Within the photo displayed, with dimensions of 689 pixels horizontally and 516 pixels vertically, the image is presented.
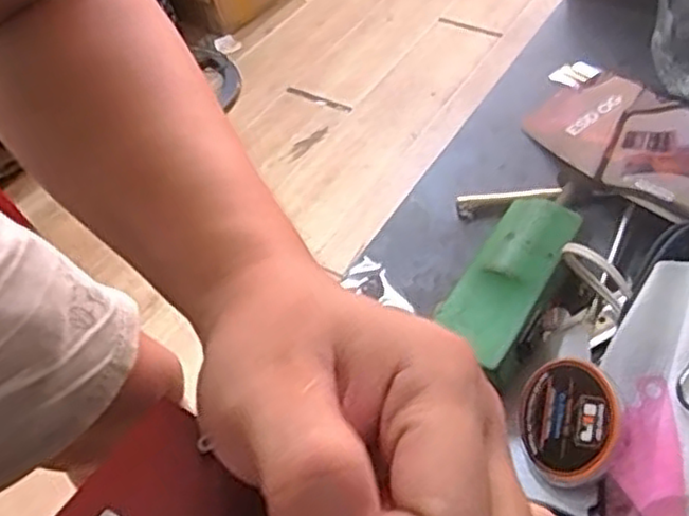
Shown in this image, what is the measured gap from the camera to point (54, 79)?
34.8 cm

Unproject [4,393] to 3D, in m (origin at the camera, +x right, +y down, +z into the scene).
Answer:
(-0.231, 0.090, 0.580)

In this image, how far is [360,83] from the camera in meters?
1.808

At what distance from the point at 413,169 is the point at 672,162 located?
49.97 inches

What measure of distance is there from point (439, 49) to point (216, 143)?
5.334 feet

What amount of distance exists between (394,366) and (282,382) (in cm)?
2.9

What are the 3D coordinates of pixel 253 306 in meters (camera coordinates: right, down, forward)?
(-0.027, 0.014, 0.244)

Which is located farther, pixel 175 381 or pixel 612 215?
pixel 175 381

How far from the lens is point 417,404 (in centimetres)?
19.3

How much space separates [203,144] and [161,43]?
0.222 feet

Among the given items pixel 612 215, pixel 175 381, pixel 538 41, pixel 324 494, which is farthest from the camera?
pixel 175 381

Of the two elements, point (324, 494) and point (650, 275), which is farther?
point (650, 275)

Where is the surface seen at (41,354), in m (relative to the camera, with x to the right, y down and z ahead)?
(-0.215, 0.066, 0.600)

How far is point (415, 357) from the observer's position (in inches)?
7.98

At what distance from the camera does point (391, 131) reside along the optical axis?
1.686 m

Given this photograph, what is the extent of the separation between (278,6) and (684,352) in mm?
1935

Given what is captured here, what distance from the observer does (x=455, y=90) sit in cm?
170.7

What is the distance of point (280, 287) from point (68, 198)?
154mm

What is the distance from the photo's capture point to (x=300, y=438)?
180 millimetres

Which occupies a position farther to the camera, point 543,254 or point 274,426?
point 543,254

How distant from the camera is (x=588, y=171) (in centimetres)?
40.6

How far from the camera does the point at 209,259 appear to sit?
0.910 ft

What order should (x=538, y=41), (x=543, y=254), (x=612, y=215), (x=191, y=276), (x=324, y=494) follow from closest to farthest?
(x=324, y=494) < (x=191, y=276) < (x=543, y=254) < (x=612, y=215) < (x=538, y=41)
